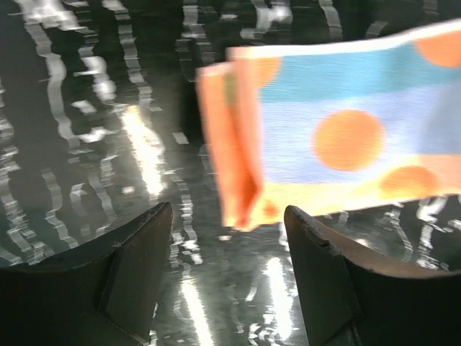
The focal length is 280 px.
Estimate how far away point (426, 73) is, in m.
0.187
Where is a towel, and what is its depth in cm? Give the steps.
Location: (324, 129)
Opposite edges: (327, 44), (348, 210)
Apparent size = √((348 − 327)² + (210 − 44)²) = 167 px
Physical size ≈ 12.8 cm
Depth = focal length × physical size / apparent size = 280 × 12.8 / 167 = 21.5 cm
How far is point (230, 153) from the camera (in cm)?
20.0
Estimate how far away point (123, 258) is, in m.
0.086
